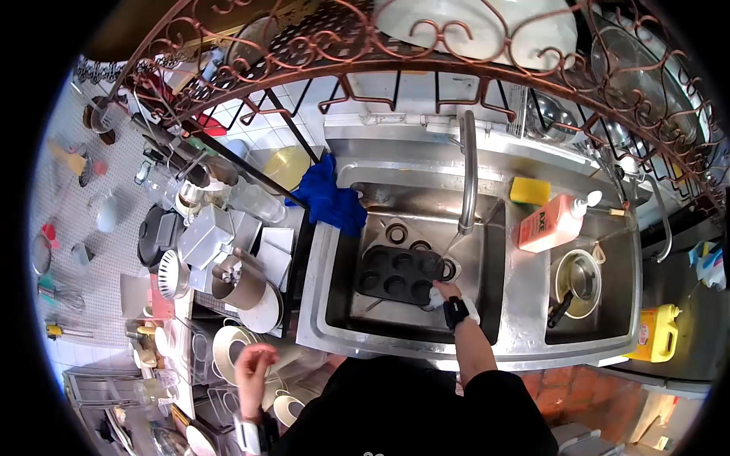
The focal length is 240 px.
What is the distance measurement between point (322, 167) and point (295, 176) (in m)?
0.159

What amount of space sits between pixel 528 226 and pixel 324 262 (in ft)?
1.752

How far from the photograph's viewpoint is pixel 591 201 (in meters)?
0.292

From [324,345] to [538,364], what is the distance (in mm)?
563

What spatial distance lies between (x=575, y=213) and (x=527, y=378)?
3.916 ft

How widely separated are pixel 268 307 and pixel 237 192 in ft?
1.206

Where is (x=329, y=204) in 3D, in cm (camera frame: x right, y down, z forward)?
(-15.2, -9.4, 61.2)

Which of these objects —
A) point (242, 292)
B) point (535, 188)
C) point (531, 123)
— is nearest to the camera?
point (531, 123)

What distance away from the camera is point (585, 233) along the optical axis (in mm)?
764

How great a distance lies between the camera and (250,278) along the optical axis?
0.470m

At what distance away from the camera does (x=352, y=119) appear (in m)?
0.536

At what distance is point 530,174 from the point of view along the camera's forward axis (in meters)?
0.591

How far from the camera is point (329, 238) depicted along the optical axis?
2.043ft

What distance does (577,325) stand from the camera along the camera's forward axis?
61.4 centimetres

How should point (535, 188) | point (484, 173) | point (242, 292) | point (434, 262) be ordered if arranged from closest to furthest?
point (242, 292) → point (535, 188) → point (484, 173) → point (434, 262)

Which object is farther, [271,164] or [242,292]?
[271,164]

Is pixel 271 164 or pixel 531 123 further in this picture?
pixel 271 164

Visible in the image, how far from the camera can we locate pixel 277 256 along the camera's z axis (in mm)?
587

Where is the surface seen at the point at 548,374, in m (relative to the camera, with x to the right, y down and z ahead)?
(0.961, 0.796, 0.958)

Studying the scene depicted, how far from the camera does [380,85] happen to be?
45.1 centimetres

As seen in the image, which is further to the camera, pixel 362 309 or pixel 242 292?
pixel 362 309

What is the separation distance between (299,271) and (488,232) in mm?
641

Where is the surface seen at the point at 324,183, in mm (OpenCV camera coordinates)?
(-170, -155, 620)
